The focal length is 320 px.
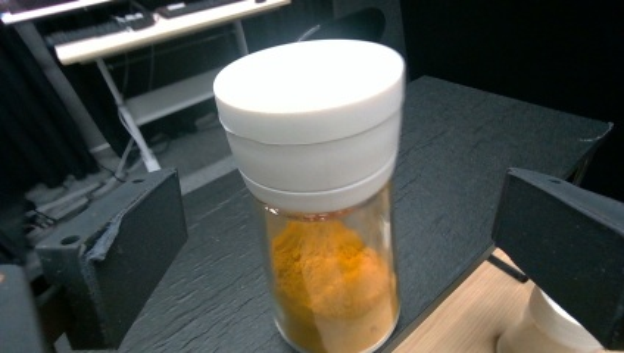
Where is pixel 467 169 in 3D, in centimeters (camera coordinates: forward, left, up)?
(25.6, -12.4, 0.6)

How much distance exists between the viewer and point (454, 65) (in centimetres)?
83.3

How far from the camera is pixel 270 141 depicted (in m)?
0.10

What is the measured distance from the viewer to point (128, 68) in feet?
5.33

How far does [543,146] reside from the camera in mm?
265

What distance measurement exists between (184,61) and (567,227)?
1955 mm

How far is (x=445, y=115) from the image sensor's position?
328 mm

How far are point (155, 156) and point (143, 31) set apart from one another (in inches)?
28.68

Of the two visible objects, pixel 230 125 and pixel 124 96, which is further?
pixel 124 96

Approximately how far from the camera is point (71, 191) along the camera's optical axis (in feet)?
5.38

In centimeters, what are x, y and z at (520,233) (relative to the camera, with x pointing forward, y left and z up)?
(7.9, -5.2, -1.4)

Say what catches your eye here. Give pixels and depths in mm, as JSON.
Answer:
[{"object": "white lid", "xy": [317, 161], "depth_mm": 97}]

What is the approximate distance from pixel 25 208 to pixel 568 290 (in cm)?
211.7

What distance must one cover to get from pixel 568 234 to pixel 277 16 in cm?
210.1

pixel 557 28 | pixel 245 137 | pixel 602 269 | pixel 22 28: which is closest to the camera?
pixel 602 269

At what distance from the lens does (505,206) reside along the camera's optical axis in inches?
3.28

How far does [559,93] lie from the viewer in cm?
62.8

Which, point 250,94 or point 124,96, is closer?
point 250,94
